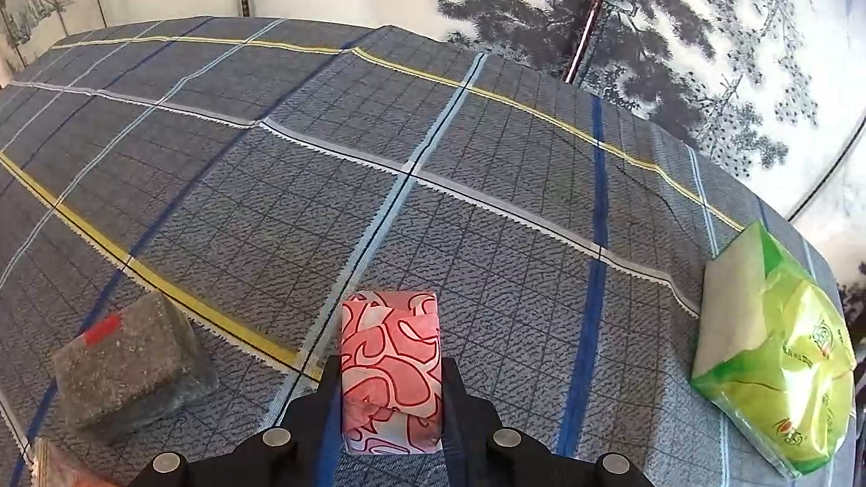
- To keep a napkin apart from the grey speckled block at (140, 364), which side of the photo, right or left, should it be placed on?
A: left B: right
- B
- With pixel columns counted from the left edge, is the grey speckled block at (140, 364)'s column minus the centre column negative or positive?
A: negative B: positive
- A
